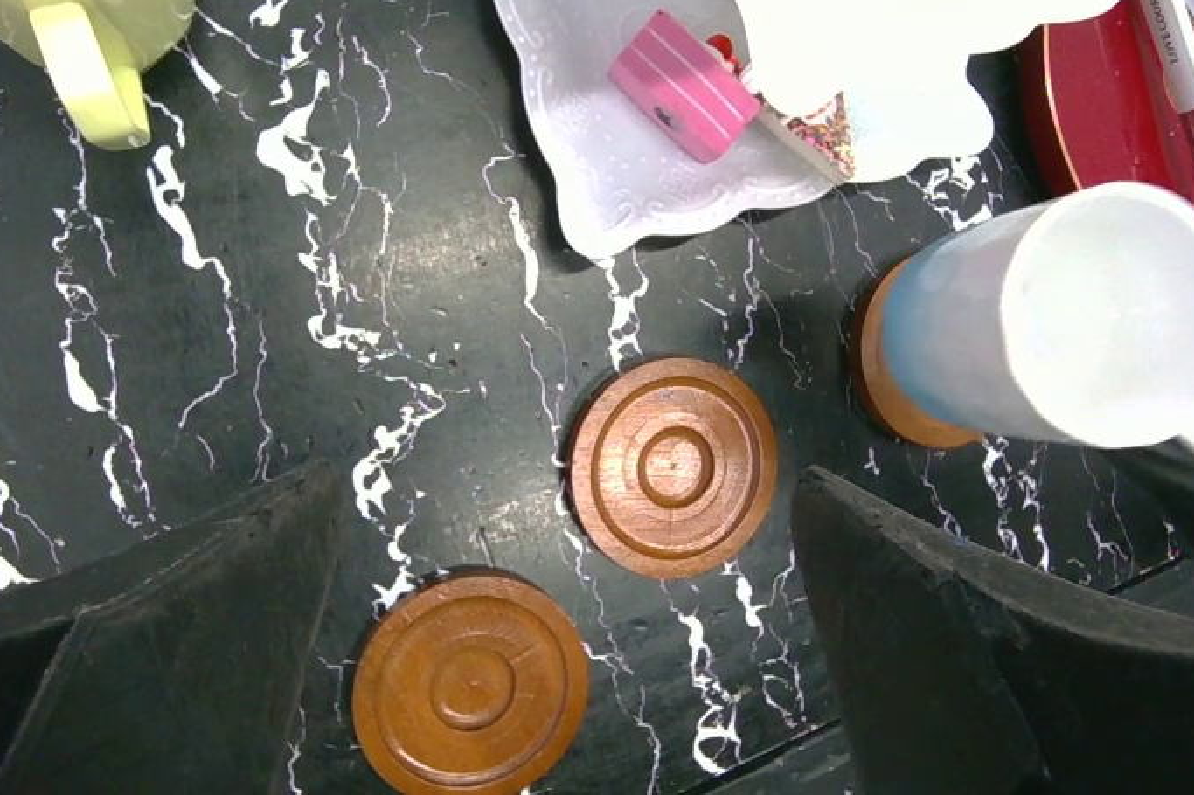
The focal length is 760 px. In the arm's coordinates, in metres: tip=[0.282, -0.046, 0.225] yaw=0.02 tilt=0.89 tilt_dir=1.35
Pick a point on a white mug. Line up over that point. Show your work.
White mug: at (1065, 322)
Where the gripper would land: (438, 408)
Offset right in the image: about 0.210 m
Offset up in the image: about 0.038 m
Image right, in the arm's axes = (cos(yaw), sin(yaw)) = (cos(0.02), sin(0.02)) = (1.000, 0.020)
Image up, in the arm's axes = (-sin(yaw), cos(yaw)) = (-0.020, 1.000)
Move = offset right * image right + offset up * image up = 0.210 * (1.000, 0.020) + 0.038 * (-0.020, 1.000) = (0.209, 0.042) m
New position = tip + move = (0.282, -0.046) + (0.209, 0.042) = (0.491, -0.004) m
Distance to move = sqrt(0.209^2 + 0.042^2) = 0.213 m
Lined up to begin with (within 0.02 m)? 0.213 >= 0.02, so no
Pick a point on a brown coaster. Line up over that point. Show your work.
Brown coaster: at (673, 463)
Where the gripper would land: (438, 408)
Offset right in the image: about 0.114 m
Offset up in the image: about -0.028 m
Image right, in the arm's axes = (cos(yaw), sin(yaw)) = (cos(0.02), sin(0.02)) = (1.000, 0.020)
Image up, in the arm's axes = (-sin(yaw), cos(yaw)) = (-0.020, 1.000)
Move = offset right * image right + offset up * image up = 0.114 * (1.000, 0.020) + (-0.028) * (-0.020, 1.000) = (0.115, -0.026) m
New position = tip + move = (0.282, -0.046) + (0.115, -0.026) = (0.397, -0.072) m
Distance to move = sqrt(0.115^2 + (-0.026)^2) = 0.118 m
Lined up to begin with (within 0.02 m)? 0.118 >= 0.02, so no
